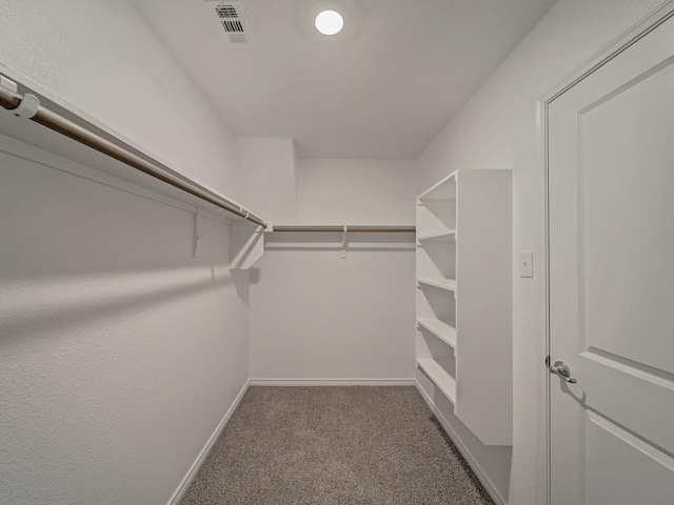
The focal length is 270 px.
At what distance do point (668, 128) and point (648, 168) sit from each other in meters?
0.11

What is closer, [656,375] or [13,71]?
[13,71]

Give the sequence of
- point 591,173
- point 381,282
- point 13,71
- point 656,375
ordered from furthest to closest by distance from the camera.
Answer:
point 381,282, point 591,173, point 656,375, point 13,71

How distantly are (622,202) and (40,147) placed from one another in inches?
68.9

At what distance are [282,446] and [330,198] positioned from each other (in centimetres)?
220

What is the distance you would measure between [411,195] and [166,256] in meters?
2.36

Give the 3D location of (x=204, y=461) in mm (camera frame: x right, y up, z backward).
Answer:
(-840, -1328, -1688)

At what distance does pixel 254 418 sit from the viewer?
2160 millimetres

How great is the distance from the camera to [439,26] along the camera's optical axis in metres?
1.21

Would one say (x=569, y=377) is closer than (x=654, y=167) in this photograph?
No

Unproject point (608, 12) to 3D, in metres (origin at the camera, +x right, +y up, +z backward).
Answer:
(0.92, 0.82, -0.91)

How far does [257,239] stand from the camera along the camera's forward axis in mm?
2297

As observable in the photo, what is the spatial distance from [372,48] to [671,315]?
1537 mm

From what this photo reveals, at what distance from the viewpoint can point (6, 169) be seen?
0.67 meters

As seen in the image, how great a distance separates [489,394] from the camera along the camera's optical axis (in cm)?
136

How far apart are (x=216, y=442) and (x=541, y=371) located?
2042mm

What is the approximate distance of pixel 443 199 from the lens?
2.02 metres

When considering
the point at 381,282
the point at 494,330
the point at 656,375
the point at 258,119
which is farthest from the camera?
the point at 381,282

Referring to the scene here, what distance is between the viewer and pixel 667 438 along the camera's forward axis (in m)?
0.74

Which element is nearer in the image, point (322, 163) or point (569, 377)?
point (569, 377)

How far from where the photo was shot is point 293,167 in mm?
2471

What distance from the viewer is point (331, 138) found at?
237 centimetres

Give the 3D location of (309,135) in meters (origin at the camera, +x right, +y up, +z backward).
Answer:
(-0.24, 1.02, -2.30)
